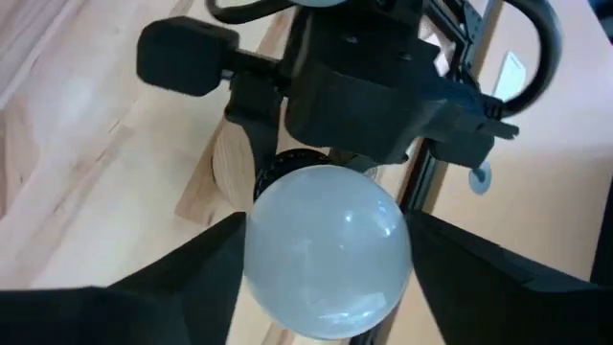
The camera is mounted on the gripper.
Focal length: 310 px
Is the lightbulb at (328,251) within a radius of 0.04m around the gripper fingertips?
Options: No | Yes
Yes
